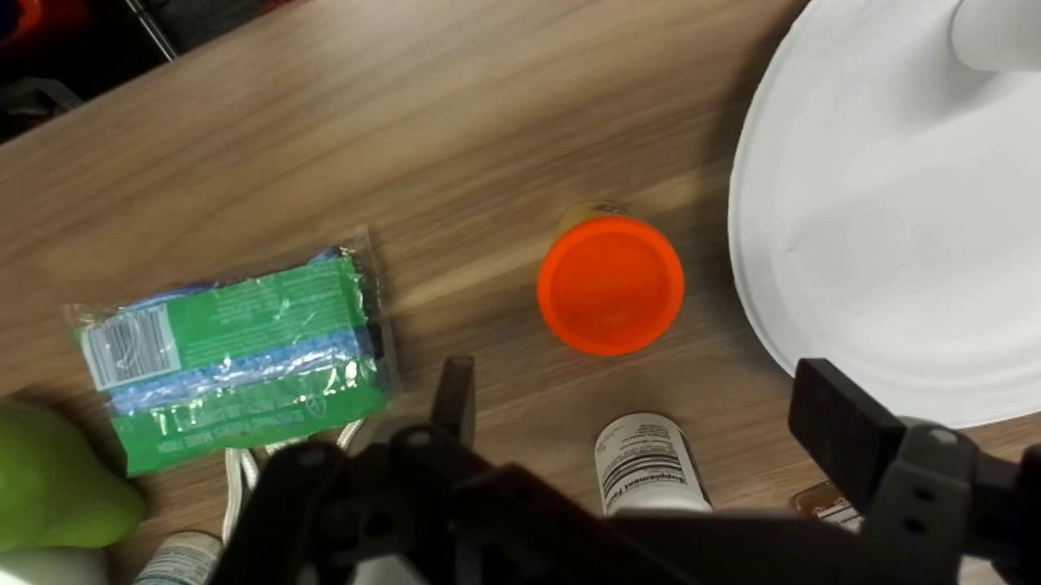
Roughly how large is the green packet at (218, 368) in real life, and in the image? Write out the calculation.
Real size ≈ 11.9 cm
Endpoints: (105, 399), (384, 324)
Apparent size = √((384 − 105)² + (399 − 324)²) = 289 px
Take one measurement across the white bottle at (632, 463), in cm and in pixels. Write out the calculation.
Real size ≈ 4.4 cm
Endpoints: (596, 465), (693, 461)
Apparent size = √((693 − 596)² + (465 − 461)²) = 97 px
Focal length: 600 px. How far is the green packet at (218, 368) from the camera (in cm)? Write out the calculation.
Distance = focal length × real size / apparent size = 600 × 11.9 / 289 = 24.7 cm
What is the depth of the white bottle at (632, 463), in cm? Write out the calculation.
Distance = focal length × real size / apparent size = 600 × 4.4 / 97 = 27.2 cm
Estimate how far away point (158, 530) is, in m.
0.323
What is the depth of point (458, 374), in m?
0.142
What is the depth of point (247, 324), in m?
0.241
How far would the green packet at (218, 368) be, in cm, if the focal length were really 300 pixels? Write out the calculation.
Distance = focal length × real size / apparent size = 300 × 11.9 / 289 = 12.4 cm
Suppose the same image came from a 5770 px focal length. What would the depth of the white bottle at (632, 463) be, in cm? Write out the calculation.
Distance = focal length × real size / apparent size = 5770 × 4.4 / 97 = 261.7 cm
